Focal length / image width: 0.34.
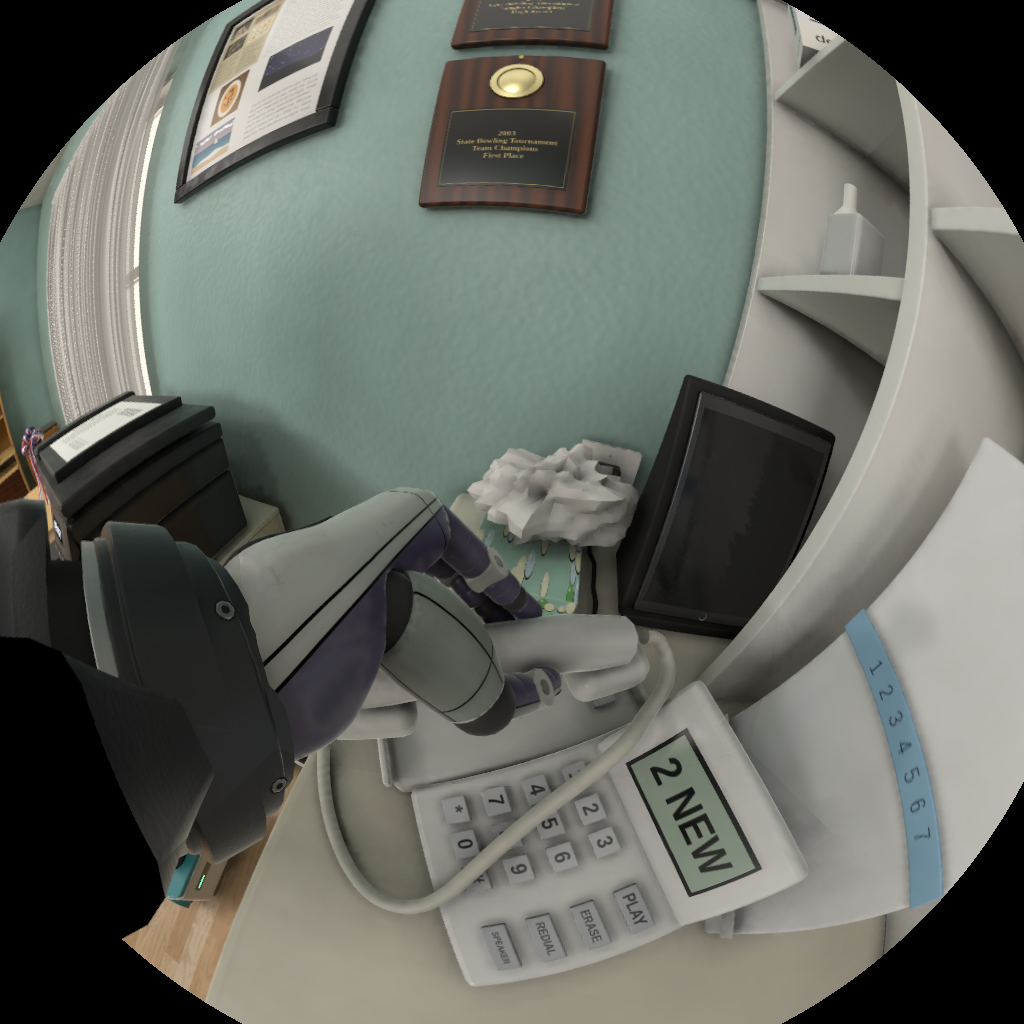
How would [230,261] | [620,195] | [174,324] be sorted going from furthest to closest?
[174,324] > [230,261] > [620,195]

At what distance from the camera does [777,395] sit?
34.0 centimetres

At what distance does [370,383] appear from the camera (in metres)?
0.47

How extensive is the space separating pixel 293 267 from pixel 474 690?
2.027ft

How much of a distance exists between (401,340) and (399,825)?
535mm

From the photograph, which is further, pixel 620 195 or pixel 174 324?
pixel 174 324

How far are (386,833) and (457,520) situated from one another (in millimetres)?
238

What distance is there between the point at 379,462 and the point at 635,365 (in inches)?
16.45

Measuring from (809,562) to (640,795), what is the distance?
190 mm

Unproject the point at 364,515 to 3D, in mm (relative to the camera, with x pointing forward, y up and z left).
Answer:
(90, -1, 40)

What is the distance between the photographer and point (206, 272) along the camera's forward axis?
0.38 metres

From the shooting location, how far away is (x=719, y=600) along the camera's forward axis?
0.34 m

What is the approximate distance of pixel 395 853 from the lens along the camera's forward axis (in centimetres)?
15.1

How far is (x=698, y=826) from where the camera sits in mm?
116

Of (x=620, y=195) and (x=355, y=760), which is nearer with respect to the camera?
(x=355, y=760)

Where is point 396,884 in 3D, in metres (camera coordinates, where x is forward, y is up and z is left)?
(0.130, -0.255, 0.079)

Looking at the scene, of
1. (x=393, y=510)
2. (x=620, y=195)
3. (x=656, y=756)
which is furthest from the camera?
(x=620, y=195)

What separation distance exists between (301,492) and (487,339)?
1.615 ft

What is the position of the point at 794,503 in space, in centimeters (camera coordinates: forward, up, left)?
(28.6, 0.9, -30.0)

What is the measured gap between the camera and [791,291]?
0.21m

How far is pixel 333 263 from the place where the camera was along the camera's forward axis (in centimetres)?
37.0

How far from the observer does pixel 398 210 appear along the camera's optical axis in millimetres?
320
